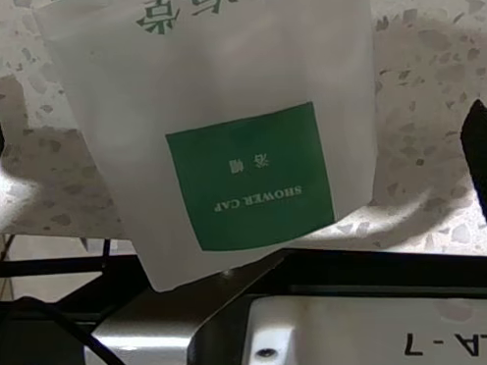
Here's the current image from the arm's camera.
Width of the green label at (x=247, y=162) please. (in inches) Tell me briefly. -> A grasp on the green label at (x=247, y=162) requires a jaw opening of about 1 inch.
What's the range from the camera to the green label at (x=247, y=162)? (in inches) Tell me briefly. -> The distance from the camera to the green label at (x=247, y=162) is 5 inches.
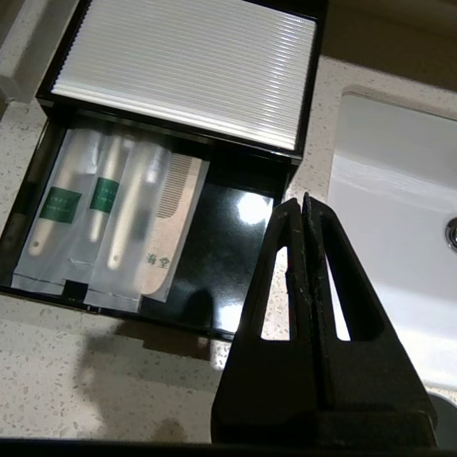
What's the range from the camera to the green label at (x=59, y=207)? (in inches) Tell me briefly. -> The distance from the camera to the green label at (x=59, y=207) is 13 inches.
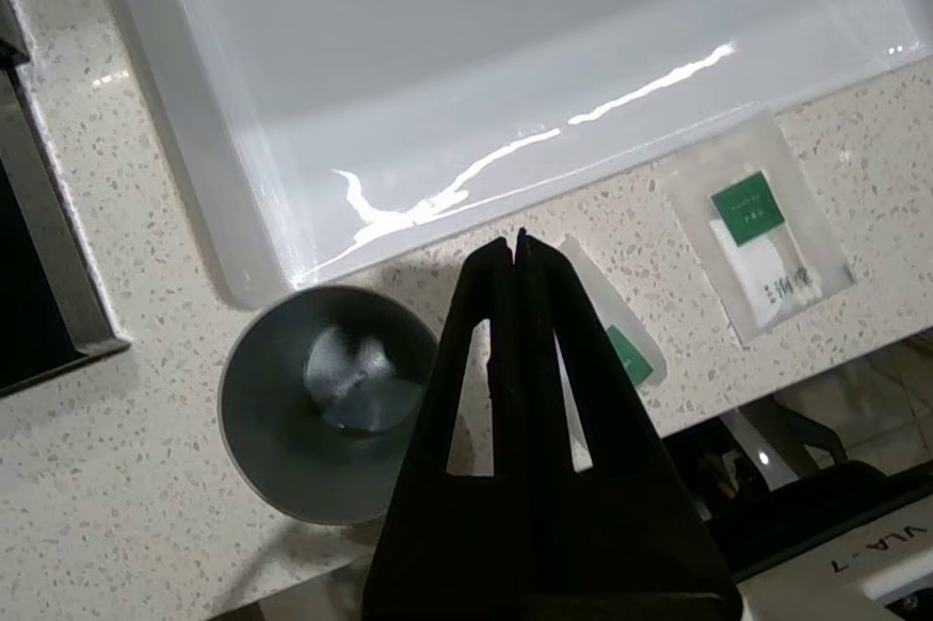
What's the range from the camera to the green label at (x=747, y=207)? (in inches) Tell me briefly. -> The distance from the camera to the green label at (x=747, y=207) is 13 inches.
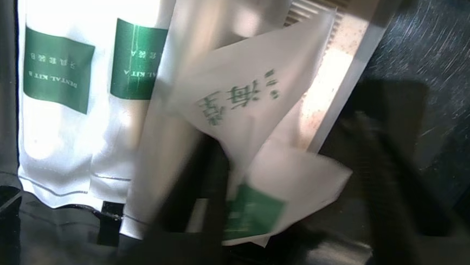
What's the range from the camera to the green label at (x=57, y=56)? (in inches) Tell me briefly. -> The distance from the camera to the green label at (x=57, y=56) is 5 inches.
